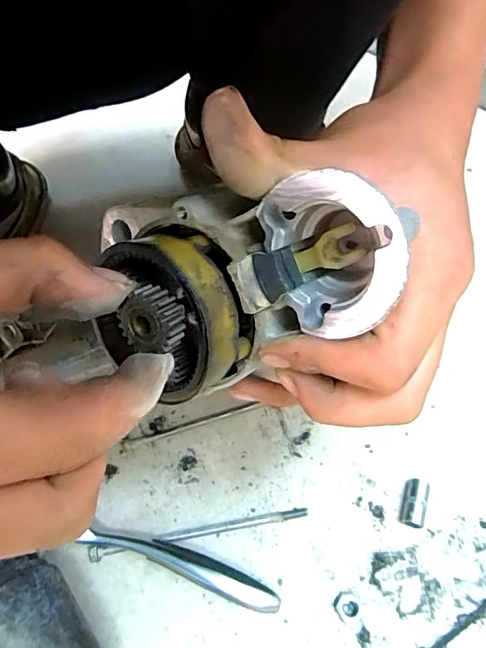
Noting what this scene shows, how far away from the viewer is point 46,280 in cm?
13.0

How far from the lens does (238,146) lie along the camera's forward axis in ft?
0.455

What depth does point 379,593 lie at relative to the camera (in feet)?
0.855

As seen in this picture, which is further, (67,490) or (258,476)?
(258,476)

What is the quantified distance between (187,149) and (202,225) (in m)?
0.291

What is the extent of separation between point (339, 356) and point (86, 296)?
0.078 meters

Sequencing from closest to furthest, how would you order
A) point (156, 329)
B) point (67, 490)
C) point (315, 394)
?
point (67, 490) < point (156, 329) < point (315, 394)

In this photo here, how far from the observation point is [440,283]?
0.150 metres

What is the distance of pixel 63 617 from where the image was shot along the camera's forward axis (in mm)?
229

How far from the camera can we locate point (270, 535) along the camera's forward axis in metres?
0.280

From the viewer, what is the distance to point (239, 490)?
295 mm

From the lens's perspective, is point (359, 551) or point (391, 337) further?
point (359, 551)

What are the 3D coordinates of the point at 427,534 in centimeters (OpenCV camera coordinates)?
(10.5, 11.9, 27.5)

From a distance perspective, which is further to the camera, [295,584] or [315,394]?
[295,584]

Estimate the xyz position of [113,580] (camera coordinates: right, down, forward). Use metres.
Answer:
(-0.073, 0.144, 0.273)

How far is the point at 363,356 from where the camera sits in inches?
5.84

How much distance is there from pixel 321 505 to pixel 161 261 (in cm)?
19.7

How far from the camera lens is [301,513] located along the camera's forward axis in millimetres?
282

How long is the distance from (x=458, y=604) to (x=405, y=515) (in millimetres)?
49

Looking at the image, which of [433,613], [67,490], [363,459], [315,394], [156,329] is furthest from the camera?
[363,459]

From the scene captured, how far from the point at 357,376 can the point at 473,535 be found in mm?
185

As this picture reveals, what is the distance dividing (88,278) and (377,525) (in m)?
0.228

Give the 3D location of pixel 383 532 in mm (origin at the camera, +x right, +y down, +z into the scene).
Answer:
(81, 120, 278)
